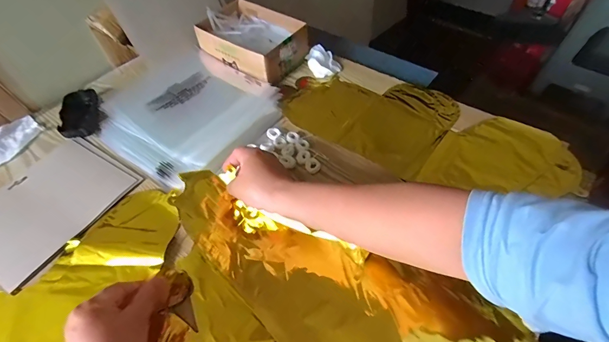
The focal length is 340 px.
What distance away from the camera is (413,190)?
0.991ft

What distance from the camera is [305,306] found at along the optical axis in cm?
37.5

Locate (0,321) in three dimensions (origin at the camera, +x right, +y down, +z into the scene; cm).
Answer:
(-34.8, 17.3, 38.4)

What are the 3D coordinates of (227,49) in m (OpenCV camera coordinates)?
(-0.138, -0.219, 0.604)

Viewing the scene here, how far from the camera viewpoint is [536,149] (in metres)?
0.499

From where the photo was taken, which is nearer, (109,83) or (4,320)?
(4,320)

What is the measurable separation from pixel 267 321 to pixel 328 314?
0.219 ft

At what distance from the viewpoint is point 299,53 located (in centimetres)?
64.2

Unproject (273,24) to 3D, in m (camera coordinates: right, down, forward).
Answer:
(-0.061, -0.285, 0.653)

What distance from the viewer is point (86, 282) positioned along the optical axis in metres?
0.403

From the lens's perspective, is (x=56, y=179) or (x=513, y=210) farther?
(x=56, y=179)

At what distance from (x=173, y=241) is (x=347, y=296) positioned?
0.759ft

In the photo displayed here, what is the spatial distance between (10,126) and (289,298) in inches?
23.30

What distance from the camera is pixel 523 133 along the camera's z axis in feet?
1.692

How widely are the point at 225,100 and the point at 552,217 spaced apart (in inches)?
19.56

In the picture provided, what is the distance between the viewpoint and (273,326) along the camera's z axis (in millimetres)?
361

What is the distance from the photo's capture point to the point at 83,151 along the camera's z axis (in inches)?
21.54

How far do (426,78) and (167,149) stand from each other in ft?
1.649

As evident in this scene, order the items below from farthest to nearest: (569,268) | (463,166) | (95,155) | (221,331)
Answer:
(95,155) > (463,166) > (221,331) > (569,268)

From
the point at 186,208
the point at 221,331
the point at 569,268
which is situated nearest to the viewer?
the point at 569,268

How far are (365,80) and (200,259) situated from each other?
0.430 m

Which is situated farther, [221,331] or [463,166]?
[463,166]

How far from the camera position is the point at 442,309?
36.6cm
